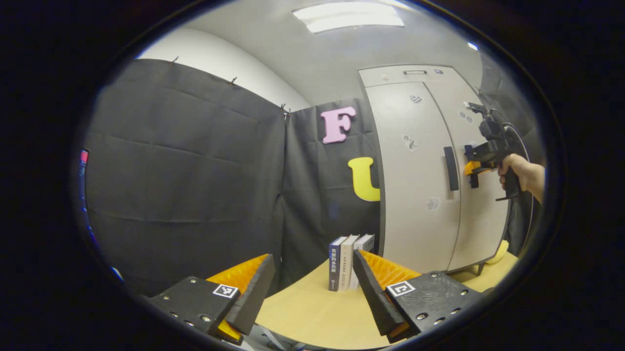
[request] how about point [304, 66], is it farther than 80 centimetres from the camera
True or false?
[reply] True
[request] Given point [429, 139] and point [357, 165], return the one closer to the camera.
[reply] Weighing point [429, 139] against point [357, 165] for camera distance, the nearer is point [429, 139].
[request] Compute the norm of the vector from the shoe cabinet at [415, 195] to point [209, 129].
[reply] The straight-line distance between the shoe cabinet at [415, 195] and point [209, 129] is 113.7 centimetres.
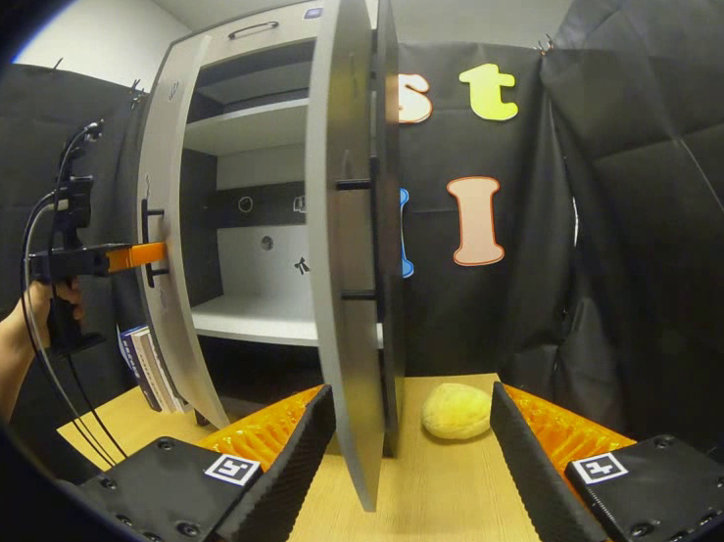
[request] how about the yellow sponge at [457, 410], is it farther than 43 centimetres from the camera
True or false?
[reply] False
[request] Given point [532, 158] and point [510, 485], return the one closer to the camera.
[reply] Weighing point [532, 158] against point [510, 485] for camera distance, the nearer is point [510, 485].
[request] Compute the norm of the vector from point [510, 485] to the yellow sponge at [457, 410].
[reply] The straight-line distance between point [510, 485] and the yellow sponge at [457, 410] is 8.9 centimetres.
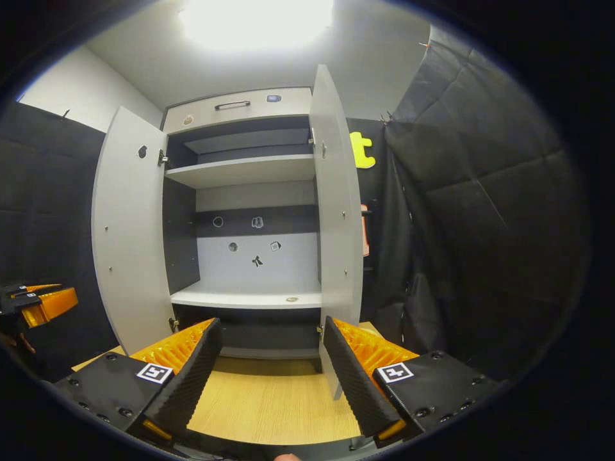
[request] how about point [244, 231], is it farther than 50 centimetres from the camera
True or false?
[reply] False
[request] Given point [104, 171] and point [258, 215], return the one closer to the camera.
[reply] Weighing point [104, 171] against point [258, 215] for camera distance, the nearer is point [104, 171].
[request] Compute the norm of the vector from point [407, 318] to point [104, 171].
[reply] The straight-line distance between point [407, 318] and point [104, 171] is 52.6 centimetres.
